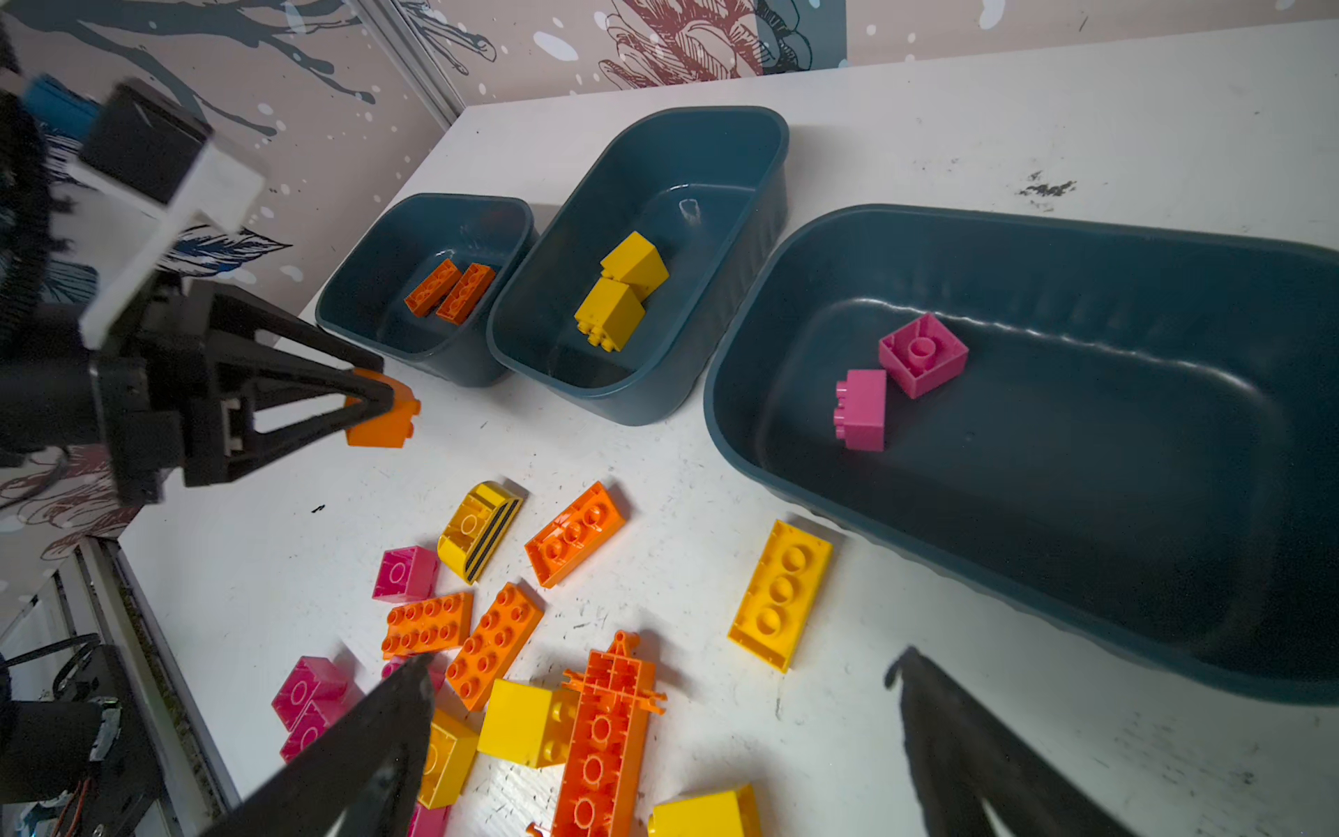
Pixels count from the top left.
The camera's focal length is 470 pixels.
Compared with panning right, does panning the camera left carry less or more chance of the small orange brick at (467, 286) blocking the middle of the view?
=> More
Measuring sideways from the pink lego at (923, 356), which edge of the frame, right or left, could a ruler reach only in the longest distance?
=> Left
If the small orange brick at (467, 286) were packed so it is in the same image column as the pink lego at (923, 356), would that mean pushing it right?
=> Yes
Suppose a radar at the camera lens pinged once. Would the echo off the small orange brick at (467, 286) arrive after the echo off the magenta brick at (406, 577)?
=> Yes
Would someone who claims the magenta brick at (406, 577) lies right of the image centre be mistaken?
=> Yes
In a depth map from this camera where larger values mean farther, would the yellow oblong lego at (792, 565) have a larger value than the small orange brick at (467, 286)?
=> No
